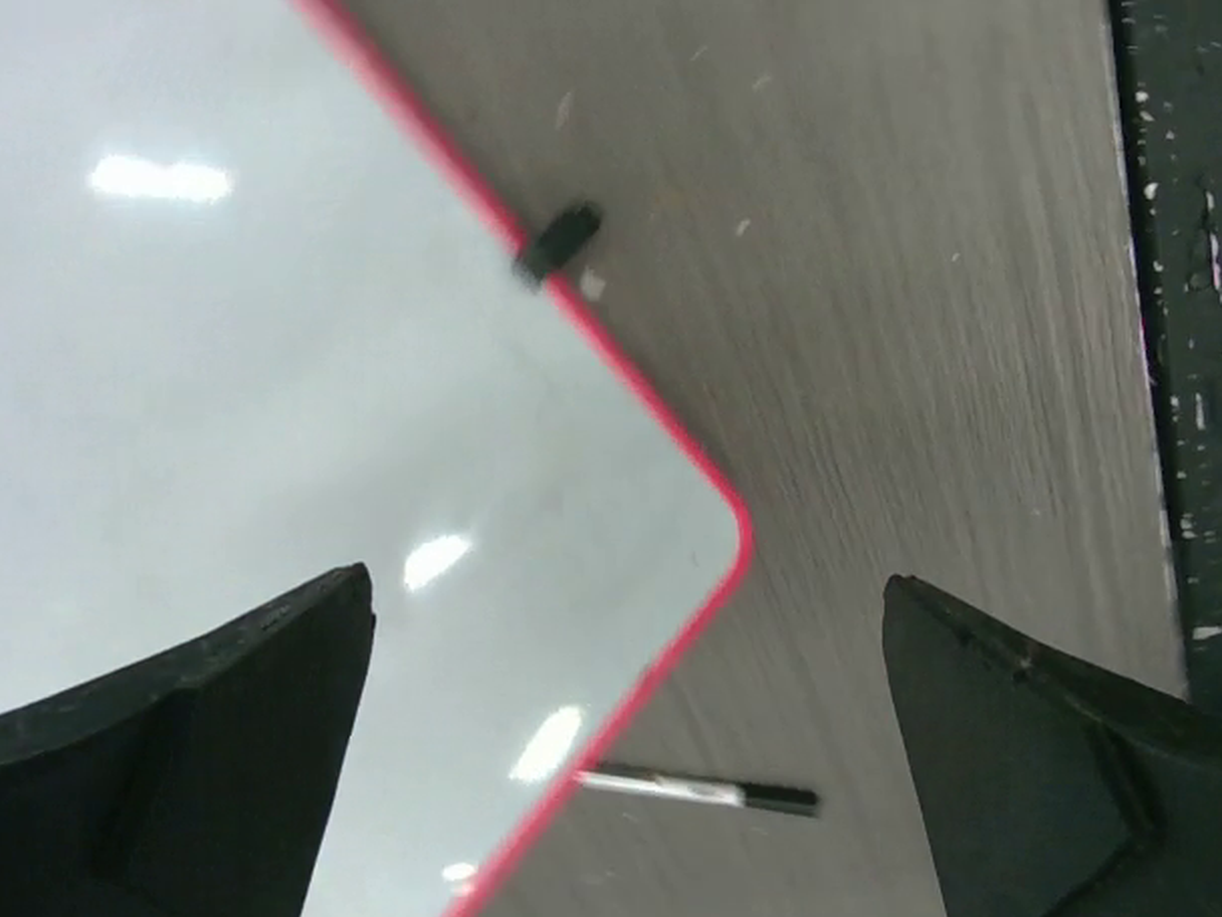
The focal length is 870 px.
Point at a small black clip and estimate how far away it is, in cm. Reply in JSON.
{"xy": [571, 228], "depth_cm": 30.5}
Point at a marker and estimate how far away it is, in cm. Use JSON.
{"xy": [612, 779], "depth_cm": 48.0}
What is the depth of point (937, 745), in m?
0.123
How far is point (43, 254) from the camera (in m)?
0.248
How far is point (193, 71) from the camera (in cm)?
26.7
